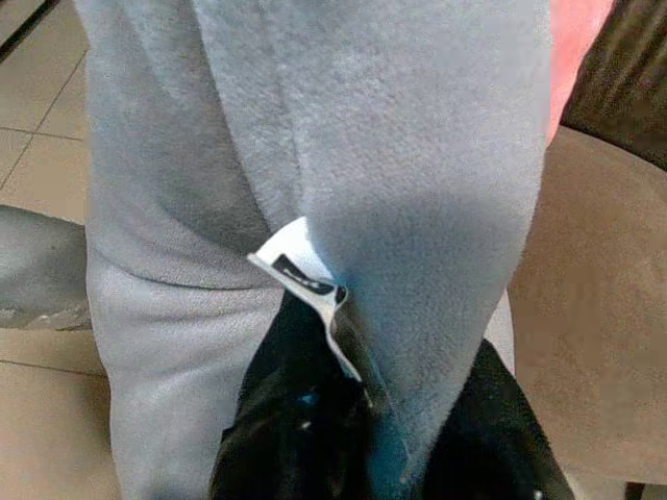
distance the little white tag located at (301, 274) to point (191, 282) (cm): 6.2
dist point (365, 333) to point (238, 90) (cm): 4.1
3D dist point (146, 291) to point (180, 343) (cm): 1.8
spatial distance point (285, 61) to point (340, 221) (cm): 2.3
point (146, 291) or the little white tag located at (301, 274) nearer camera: little white tag located at (301, 274)
